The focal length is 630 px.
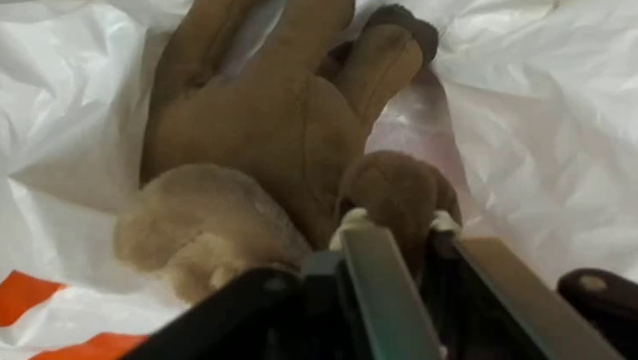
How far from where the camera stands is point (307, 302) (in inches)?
4.70

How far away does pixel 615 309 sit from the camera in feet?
0.390

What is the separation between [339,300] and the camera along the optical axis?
12.2 cm

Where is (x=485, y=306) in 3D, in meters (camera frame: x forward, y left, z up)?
(0.119, -0.030, -0.023)

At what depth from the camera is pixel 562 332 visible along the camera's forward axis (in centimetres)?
10.2

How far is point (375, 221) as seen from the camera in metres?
0.149

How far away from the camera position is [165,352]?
0.316ft

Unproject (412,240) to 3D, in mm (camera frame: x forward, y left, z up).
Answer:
(152, -22, -14)

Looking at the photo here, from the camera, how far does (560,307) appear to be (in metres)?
0.109

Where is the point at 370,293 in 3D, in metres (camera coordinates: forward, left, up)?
(0.111, -0.009, -0.020)

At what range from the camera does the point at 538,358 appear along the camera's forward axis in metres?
0.097

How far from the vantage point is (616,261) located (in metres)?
0.241
